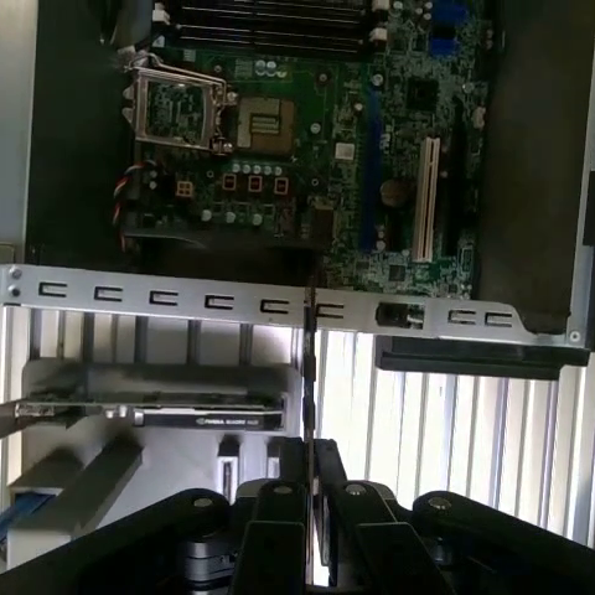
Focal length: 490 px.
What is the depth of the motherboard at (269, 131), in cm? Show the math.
Physical span: about 24.9 cm
Edges: (128, 119), (484, 151)
Apparent span = sqrt((484 - 128)^2 + (151 - 119)^2) = 357 px
Distance from the camera = focal length * physical span / apparent span = 490 * 24.9 / 357 = 34.2 cm
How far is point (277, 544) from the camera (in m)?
0.091
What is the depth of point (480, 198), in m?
0.354
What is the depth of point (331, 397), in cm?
36.6
